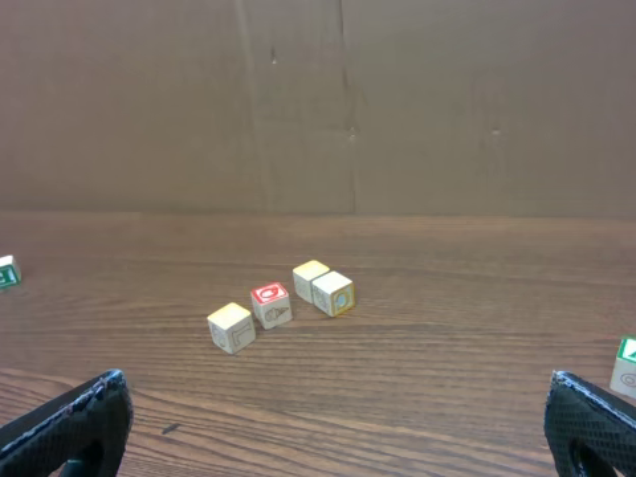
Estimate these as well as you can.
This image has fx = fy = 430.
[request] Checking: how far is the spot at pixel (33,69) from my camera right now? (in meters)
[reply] roughly 0.72 m
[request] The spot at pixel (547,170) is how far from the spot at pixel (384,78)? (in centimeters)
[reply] roughly 24 cm
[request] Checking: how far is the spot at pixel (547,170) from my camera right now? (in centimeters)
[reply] roughly 54 cm
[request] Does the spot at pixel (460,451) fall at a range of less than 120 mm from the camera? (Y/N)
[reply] N
